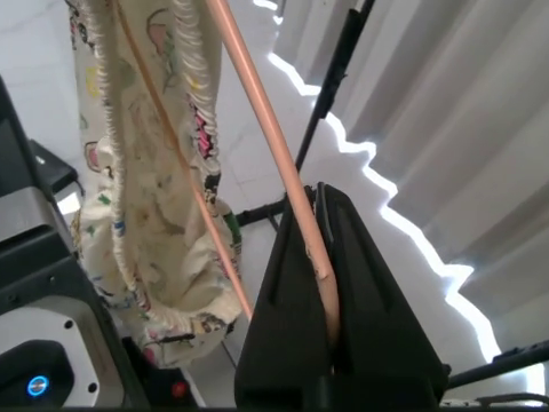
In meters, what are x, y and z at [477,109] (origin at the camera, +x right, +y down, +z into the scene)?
(0.600, -0.287, 1.071)

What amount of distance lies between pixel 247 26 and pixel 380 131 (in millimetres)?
941

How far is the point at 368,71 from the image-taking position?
139.7 cm

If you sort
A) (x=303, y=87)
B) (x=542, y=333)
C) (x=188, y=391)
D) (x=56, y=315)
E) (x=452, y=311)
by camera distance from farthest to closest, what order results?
(x=303, y=87)
(x=452, y=311)
(x=542, y=333)
(x=188, y=391)
(x=56, y=315)

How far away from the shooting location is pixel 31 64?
4.858ft

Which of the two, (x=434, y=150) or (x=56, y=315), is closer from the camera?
(x=56, y=315)

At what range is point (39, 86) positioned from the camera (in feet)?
4.686

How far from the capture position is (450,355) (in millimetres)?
1154

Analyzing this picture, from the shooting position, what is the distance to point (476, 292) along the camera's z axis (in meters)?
1.224

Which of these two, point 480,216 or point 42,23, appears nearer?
point 480,216

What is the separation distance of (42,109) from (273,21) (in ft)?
4.019

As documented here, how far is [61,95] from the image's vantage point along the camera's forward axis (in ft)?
4.656

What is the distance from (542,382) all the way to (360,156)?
1003mm

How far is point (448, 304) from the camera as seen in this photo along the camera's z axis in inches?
49.19

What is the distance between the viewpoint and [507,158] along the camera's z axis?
1.031 metres

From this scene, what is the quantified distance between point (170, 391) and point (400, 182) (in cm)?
107.5

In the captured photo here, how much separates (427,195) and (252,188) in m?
0.634

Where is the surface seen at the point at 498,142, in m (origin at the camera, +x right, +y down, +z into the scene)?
(0.646, -0.184, 1.044)

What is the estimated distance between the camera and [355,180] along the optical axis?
4.861 ft

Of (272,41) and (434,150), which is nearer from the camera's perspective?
(434,150)

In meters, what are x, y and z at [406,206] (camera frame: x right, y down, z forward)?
(0.499, 0.002, 1.389)

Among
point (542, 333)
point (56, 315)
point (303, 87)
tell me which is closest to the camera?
point (56, 315)

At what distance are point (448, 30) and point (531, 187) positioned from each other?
1.729 ft
